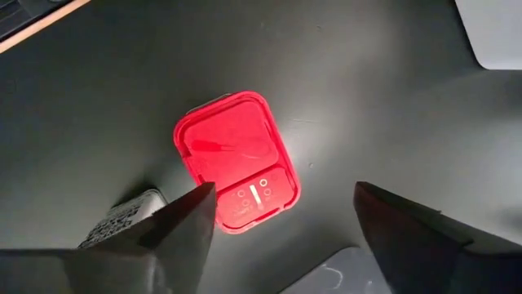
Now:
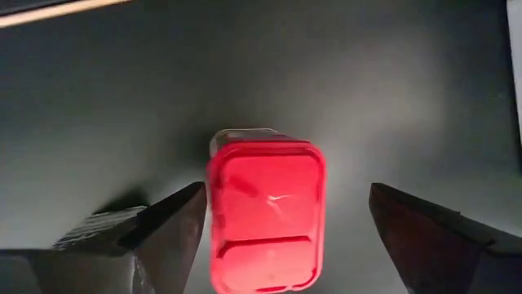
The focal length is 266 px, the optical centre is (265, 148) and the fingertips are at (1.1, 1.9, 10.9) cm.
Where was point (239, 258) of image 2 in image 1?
[230, 201]
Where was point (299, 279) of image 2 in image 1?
[286, 199]
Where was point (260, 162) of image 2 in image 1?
[210, 123]
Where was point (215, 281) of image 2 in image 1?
[220, 225]
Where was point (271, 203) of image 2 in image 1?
[234, 150]
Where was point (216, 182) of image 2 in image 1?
[185, 152]
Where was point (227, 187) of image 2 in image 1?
[194, 152]
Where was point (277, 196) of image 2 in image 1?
[236, 143]
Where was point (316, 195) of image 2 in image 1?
[267, 129]
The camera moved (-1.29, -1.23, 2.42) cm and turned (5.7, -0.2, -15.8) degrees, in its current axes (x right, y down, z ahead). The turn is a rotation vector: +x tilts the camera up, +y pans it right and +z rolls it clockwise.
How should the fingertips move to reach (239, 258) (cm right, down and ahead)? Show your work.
Same point in image 1: (230, 201)
Lens distortion: small
Corrected for the turn = (230, 201) rotated by (-5.7, 0.2, 15.8) degrees = (213, 217)
Parallax in y = 217 - 258 = -41 px
Pixels from centre = 217 - 148 = 69 px
Depth = (focal length × move down - pixels from centre × move ahead) / parallax = (266 × (-1.23) - 69 × 2.42) / (-41) = (-327.18 - 166.98) / (-41) = -494.16 / (-41) = 12.1 cm
Right of the camera = (x - centre x) × depth / focal length = (239 - 265) × 12.1 / 266 = -1.2 cm
Down from the camera = (y - centre y) × depth / focal length = (258 - 148) × 12.1 / 266 = 5.0 cm
Offset = (right, down, depth) - fingertips = (-1.2, 5.0, 12.1) - (1.1, 1.9, 10.9) = (-2.3, 3.1, 1.2) cm
Would the fingertips close on that exact spot? no
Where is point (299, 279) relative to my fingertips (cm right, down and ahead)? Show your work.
Same point in image 1: (286, 199)
Lens distortion: small
Corrected for the turn = (286, 199) rotated by (-5.7, 0.2, 15.8) degrees = (269, 231)
Parallax in y = 231 - 279 = -48 px
Pixels from centre = 231 - 148 = 83 px
Depth = (focal length × move down - pixels from centre × move ahead) / parallax = (266 × (-1.23) - 83 × 2.42) / (-48) = (-327.18 - 200.86) / (-48) = -528.04 / (-48) = 11.0 cm
Right of the camera = (x - centre x) × depth / focal length = (299 - 265) × 11.0 / 266 = 1.4 cm
Down from the camera = (y - centre y) × depth / focal length = (279 - 148) × 11.0 / 266 = 5.4 cm
Offset = (right, down, depth) - fingertips = (1.4, 5.4, 11.0) - (1.1, 1.9, 10.9) = (0.3, 3.5, 0.1) cm
Would the fingertips close on that exact spot? no
